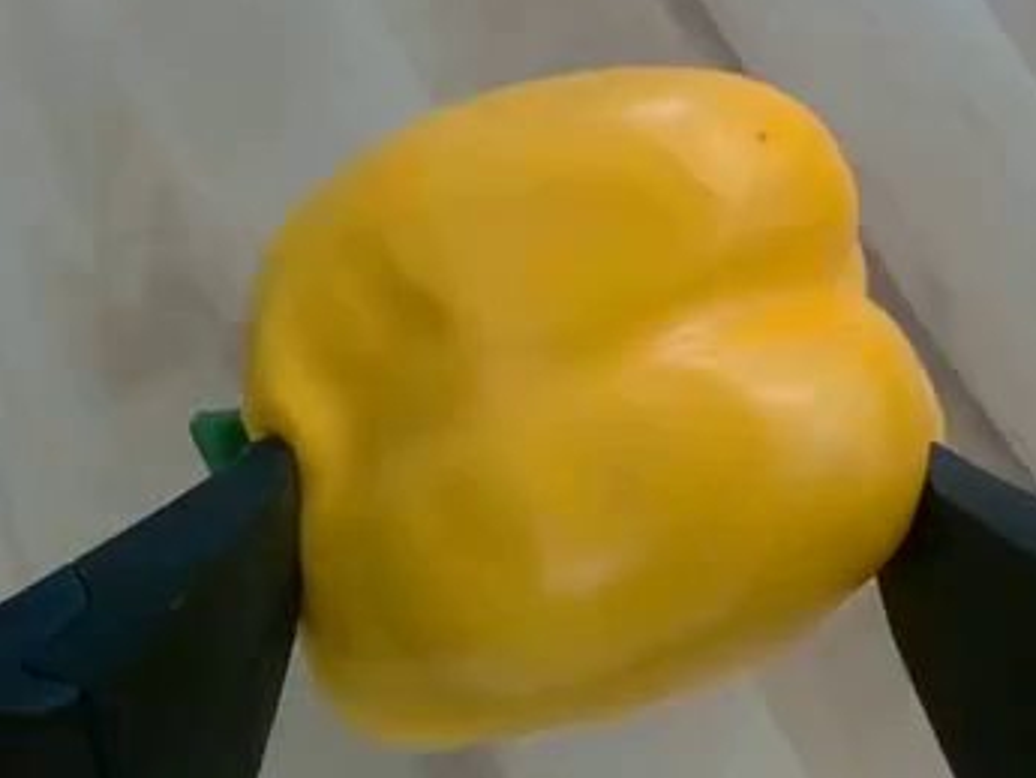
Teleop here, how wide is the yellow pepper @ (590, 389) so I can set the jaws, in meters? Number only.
0.059

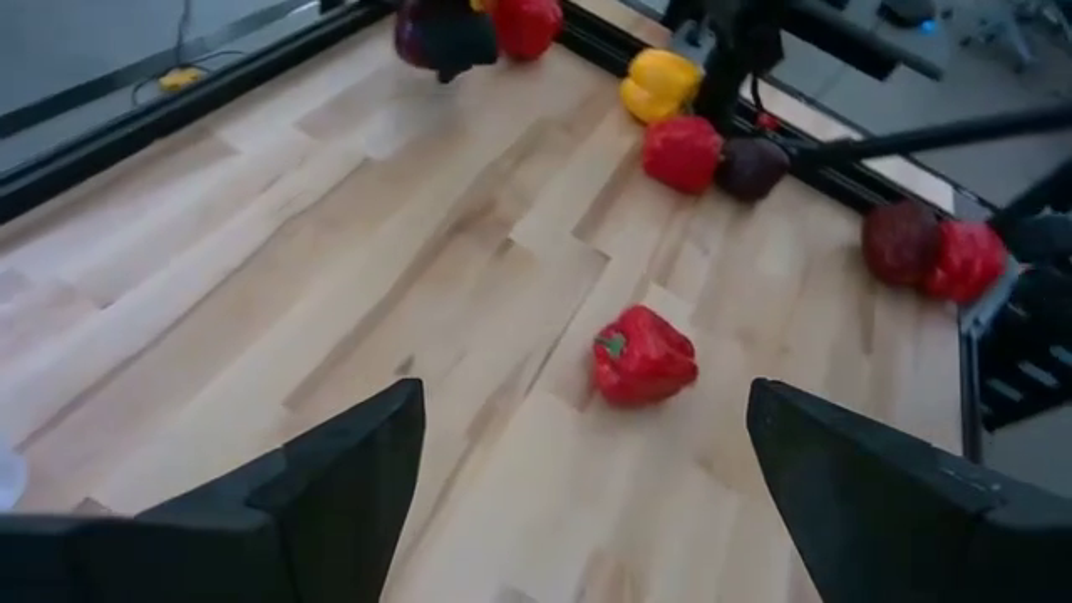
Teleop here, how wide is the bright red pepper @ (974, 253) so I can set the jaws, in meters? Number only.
0.068

